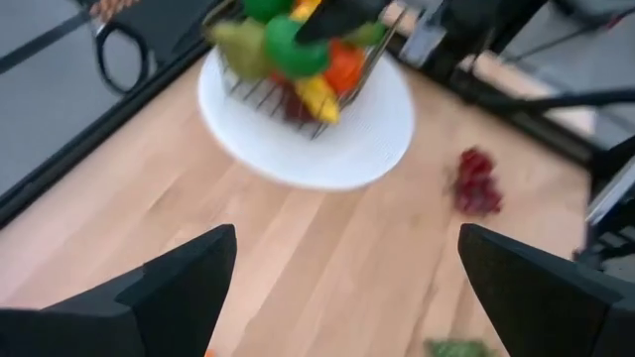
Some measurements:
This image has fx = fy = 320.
### If you want to line up with the pear near (236, 38), is it a left or a right move?
left

### Distance the end effector must still advance to draw level with the pear near (236, 38), in inches? A rough figure will do.
14

### in gripper frame, up/down to the pear near (236, 38), in inches? A rough figure will do.
up 3

